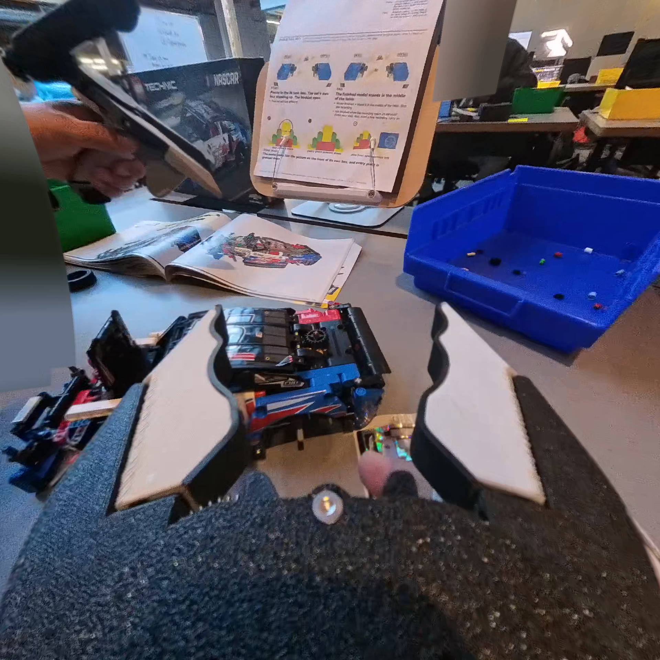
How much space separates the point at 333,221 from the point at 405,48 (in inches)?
11.04

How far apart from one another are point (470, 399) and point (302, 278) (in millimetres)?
354

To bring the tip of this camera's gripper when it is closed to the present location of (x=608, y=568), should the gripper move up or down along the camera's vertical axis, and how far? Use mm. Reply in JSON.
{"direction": "down", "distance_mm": 55}

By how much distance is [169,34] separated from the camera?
2.546 m

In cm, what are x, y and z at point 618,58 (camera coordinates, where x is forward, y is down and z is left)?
(342.7, -335.4, -357.1)

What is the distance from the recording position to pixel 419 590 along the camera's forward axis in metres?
0.042

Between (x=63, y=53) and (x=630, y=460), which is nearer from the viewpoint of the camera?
(x=630, y=460)

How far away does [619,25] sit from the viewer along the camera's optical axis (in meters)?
3.324

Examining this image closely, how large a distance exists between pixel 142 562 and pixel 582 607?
0.070 meters

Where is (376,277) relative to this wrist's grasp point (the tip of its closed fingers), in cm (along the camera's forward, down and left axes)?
(25.3, -6.3, -6.9)

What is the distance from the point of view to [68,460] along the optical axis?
213mm

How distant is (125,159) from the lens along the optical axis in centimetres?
31.0

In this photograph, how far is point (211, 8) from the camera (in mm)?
4717

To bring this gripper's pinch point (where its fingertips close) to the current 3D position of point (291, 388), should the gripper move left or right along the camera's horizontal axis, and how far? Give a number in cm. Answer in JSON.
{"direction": "left", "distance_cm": 2.8}

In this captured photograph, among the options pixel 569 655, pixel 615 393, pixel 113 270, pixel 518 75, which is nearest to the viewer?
pixel 569 655

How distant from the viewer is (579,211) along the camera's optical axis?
41.4 cm

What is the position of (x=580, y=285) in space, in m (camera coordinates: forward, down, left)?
(0.360, -0.058, -0.325)

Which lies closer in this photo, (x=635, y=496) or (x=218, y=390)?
(x=218, y=390)

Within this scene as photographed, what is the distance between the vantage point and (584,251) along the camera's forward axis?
0.424 meters

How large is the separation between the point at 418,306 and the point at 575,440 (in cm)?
28.8

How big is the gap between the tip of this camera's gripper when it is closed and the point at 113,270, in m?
0.478

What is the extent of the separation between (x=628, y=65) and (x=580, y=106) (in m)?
0.488

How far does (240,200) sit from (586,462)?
2.580 feet

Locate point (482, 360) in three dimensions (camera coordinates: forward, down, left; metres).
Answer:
(0.095, 0.010, -0.052)

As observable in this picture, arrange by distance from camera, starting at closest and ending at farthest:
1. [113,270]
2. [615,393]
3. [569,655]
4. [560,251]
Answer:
1. [569,655]
2. [615,393]
3. [560,251]
4. [113,270]

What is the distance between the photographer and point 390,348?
295mm

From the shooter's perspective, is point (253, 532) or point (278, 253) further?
point (278, 253)
